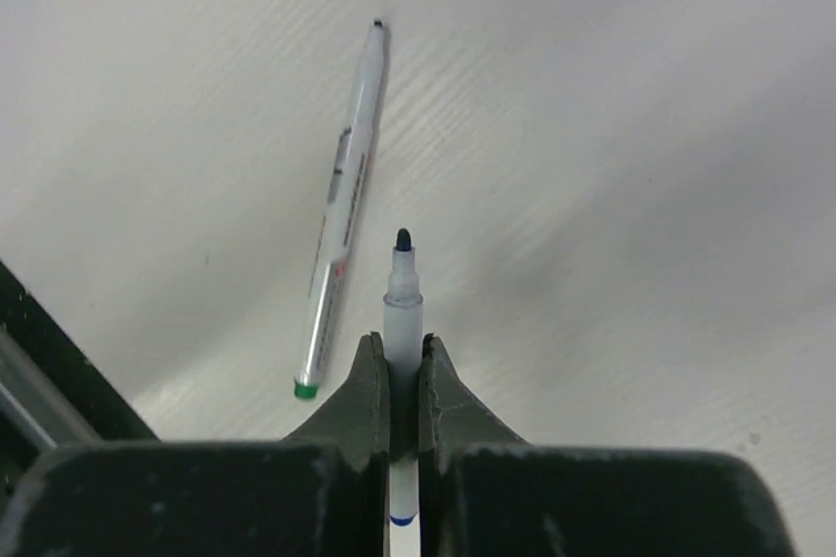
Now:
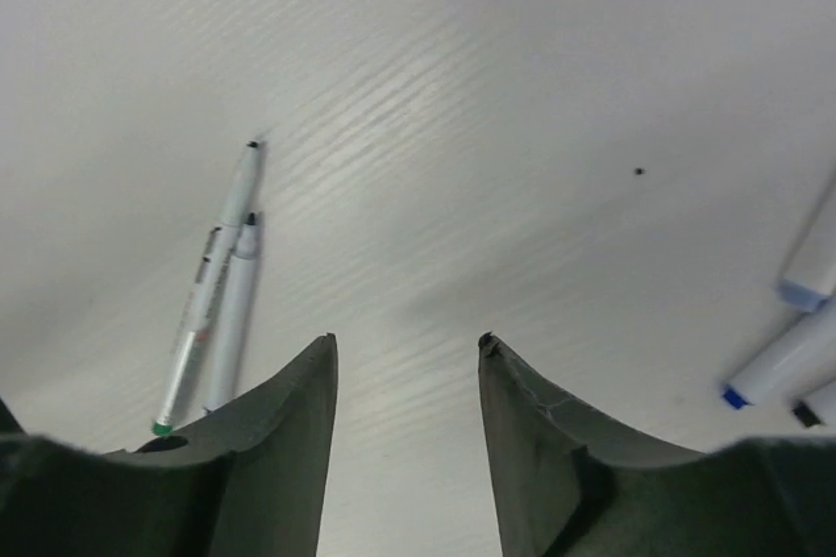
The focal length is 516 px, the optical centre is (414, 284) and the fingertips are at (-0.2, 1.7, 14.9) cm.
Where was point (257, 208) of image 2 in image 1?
[384, 107]
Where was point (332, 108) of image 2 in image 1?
out of view
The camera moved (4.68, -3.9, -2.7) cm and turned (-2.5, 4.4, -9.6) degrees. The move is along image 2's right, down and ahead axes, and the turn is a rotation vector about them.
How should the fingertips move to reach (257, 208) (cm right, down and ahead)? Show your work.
Match in image 1: (384, 107)
Lens distortion: small
Corrected for the turn = (384, 107) rotated by (2.5, -4.4, 9.6) degrees = (376, 75)
Shift in y = 75 − 208 = -133 px
Pixels from centre = 75 − 284 = -209 px
Depth = (focal length × move down − pixels from centre × move ahead) ÷ shift = (516 × (-3.9) − (-209) × (-2.7)) ÷ (-133) = (-2012.4 − 564.3) ÷ (-133) = -2576.7 ÷ (-133) = 19.4 cm
Right of the camera = (x − centre x) × depth ÷ focal length = (257 − 414) × 19.4 ÷ 516 = -5.9 cm
Down from the camera = (y − centre y) × depth ÷ focal length = (208 − 284) × 19.4 ÷ 516 = -2.9 cm
Offset = (right, down, depth) − fingertips = (-5.9, -2.9, 19.4) − (-0.2, 1.7, 14.9) = (-5.7, -4.6, 4.5) cm
Would closing now pinch that exact spot? no
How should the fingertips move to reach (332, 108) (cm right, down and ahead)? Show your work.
Match in image 1: out of view, so can't triangulate
Estimated depth ≈ 17.3 cm
Right of the camera = (x − centre x) × depth ÷ focal length = (332 − 414) × 17.3 ÷ 516 = -2.7 cm
Down from the camera = (y − centre y) × depth ÷ focal length = (108 − 284) × 17.3 ÷ 516 = -5.9 cm
Offset = (right, down, depth) − fingertips = (-2.7, -5.9, 17.3) − (-0.2, 1.7, 14.9) = (-2.5, -7.6, 2.4) cm
Would closing now pinch that exact spot? no
